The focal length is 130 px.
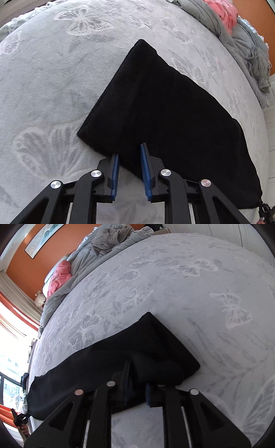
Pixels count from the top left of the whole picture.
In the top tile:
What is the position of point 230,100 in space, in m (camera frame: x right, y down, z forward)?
(0.323, -0.043, 0.381)

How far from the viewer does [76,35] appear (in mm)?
169

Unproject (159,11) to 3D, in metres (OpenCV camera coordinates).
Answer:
(0.084, -0.359, 0.372)

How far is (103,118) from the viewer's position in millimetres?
132

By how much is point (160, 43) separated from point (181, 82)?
0.13 metres

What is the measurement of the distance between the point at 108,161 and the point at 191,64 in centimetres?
30.8

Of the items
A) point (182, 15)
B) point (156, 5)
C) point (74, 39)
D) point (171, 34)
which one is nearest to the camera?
point (74, 39)

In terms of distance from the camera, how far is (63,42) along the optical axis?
0.506 ft

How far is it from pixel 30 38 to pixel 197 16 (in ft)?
3.00

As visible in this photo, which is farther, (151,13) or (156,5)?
(156,5)

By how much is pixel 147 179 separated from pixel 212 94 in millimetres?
316

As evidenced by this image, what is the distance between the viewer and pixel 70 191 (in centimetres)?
6.0

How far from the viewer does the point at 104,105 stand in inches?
5.33

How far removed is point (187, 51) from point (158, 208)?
363 millimetres

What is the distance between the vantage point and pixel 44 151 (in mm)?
106

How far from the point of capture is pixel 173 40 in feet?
1.02

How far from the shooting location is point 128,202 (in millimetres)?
127

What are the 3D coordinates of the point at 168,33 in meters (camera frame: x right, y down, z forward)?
(0.087, -0.215, 0.314)

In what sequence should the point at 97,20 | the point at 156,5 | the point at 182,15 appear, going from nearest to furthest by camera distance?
the point at 97,20 → the point at 156,5 → the point at 182,15

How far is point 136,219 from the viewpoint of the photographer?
0.12 metres

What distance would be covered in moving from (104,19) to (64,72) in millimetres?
154

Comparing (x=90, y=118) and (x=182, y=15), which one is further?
(x=182, y=15)

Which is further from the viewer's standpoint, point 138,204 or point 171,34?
point 171,34
